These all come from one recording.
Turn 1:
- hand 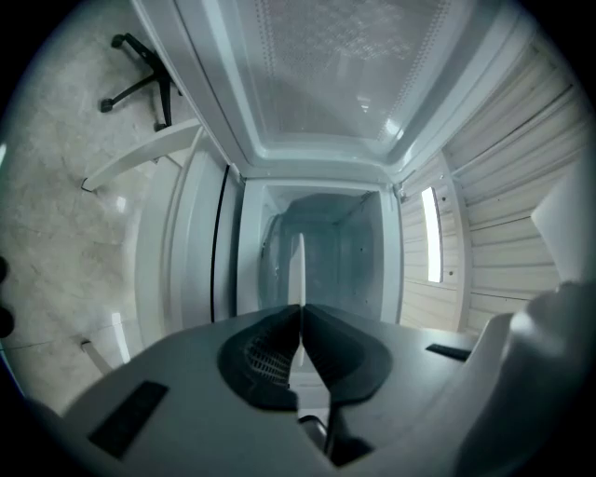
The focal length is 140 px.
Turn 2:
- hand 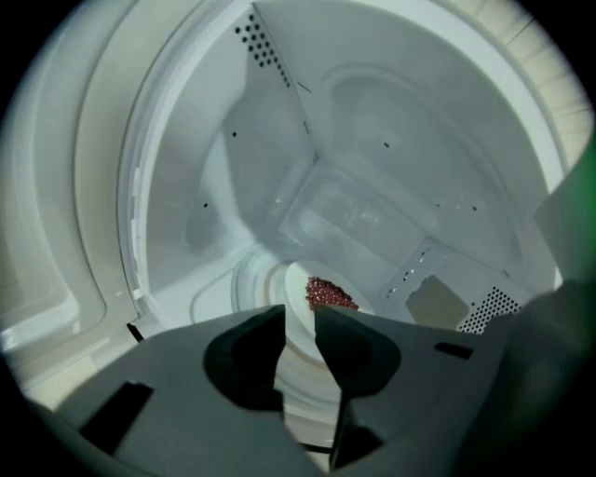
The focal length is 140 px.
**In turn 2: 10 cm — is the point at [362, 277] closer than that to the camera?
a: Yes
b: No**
b

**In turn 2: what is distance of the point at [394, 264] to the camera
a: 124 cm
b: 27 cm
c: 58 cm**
b

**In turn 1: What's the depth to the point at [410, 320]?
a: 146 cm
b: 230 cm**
a

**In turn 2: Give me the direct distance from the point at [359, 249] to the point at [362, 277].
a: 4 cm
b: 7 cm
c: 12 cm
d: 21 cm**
b

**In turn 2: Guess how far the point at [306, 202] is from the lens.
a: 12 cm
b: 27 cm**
b

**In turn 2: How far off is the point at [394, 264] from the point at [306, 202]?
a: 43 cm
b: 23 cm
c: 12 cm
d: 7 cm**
b

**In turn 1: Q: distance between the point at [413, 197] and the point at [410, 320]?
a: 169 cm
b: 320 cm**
a

